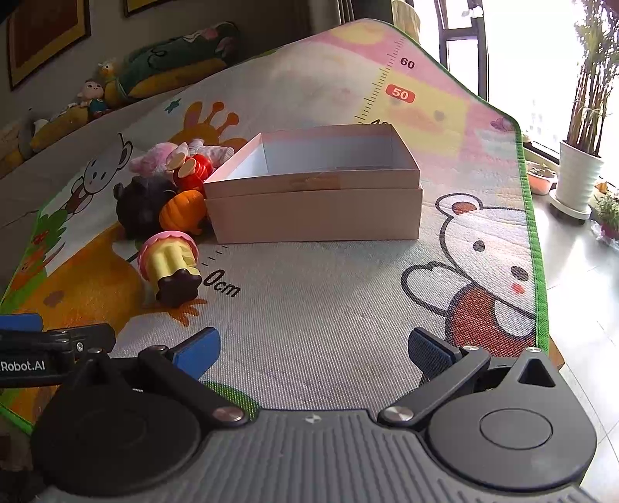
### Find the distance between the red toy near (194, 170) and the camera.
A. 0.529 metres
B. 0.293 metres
B

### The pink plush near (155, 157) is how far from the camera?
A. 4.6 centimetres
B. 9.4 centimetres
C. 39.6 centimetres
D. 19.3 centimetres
C

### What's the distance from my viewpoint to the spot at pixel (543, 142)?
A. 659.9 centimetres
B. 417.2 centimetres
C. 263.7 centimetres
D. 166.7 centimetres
D

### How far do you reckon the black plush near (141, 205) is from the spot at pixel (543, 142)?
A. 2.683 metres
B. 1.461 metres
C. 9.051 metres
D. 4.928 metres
A

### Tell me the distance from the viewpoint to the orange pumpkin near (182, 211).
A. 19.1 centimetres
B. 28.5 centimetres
B

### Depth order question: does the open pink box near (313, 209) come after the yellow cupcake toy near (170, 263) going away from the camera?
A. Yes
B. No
A

